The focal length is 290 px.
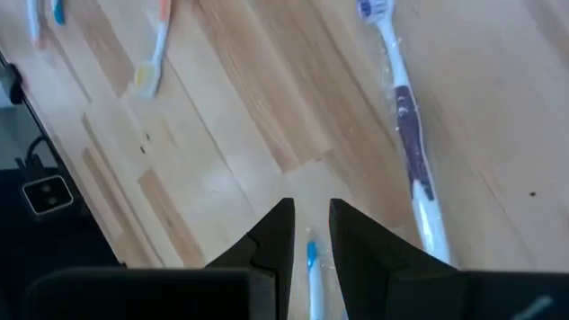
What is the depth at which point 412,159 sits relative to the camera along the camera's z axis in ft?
0.508

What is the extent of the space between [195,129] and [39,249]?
0.332m

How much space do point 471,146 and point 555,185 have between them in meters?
0.038

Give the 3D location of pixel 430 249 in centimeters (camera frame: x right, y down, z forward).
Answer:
(8.0, 4.9, 15.9)

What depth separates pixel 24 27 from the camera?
35.0 cm

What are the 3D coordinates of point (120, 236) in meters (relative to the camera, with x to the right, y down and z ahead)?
(-0.210, 0.099, 0.372)

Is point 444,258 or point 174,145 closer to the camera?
point 444,258

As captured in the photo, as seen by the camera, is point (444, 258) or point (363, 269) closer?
point (363, 269)

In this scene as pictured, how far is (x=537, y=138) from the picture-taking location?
0.435 ft

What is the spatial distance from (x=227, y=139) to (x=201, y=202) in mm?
74

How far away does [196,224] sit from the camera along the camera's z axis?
0.925 ft

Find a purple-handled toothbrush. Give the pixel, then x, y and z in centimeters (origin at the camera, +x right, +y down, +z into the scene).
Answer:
(405, 123), at (6.4, -1.9, 15.3)

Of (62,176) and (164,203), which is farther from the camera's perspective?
(62,176)

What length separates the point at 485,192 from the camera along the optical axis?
0.489ft

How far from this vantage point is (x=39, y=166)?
0.386 m

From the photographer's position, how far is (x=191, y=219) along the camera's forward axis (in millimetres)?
284

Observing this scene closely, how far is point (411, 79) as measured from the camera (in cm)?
15.2
